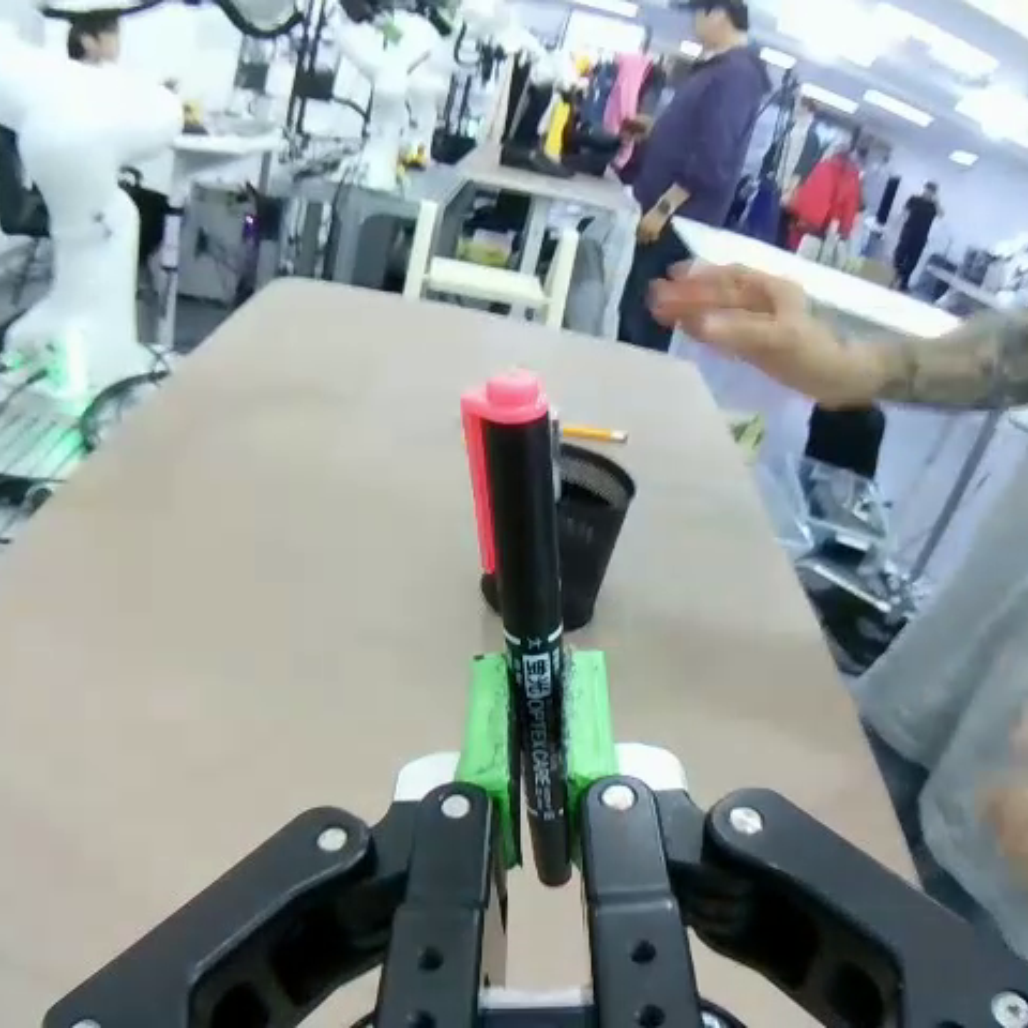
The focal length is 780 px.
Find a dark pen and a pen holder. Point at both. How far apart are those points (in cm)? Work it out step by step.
Dark pen: at (523, 581), depth ≈ 11.7 cm
Pen holder: at (585, 525), depth ≈ 45.6 cm
Offset across the image ≈ 3.5 cm
Depth offset = 45.6 - 11.7 = 33.9 cm
Total distance = √(offset across the image² + depth offset²) = √(3.5² + 33.9²) = 34.1 cm
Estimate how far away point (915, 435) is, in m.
3.51
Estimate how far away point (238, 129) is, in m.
2.34
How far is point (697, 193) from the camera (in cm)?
220.8
